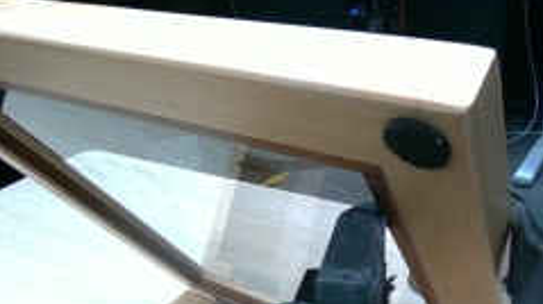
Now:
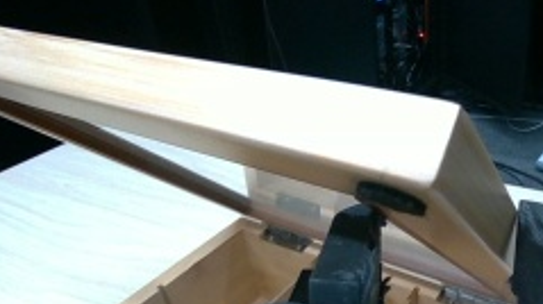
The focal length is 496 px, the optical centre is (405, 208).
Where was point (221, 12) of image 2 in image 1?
hidden
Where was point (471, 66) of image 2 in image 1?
hidden
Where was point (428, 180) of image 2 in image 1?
moved
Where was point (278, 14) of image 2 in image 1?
hidden
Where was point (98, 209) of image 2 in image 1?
[44, 263]
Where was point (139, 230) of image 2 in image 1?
[87, 287]
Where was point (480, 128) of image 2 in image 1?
hidden
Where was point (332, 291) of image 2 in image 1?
on the gripper
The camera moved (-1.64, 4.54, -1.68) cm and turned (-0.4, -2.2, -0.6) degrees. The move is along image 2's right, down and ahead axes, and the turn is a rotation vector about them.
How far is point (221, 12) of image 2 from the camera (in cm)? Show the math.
Same point in image 1: hidden, so can't triangulate
Depth ≈ 154.7 cm
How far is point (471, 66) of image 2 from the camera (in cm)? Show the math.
Same point in image 1: hidden, so can't triangulate
Depth ≈ 218.2 cm
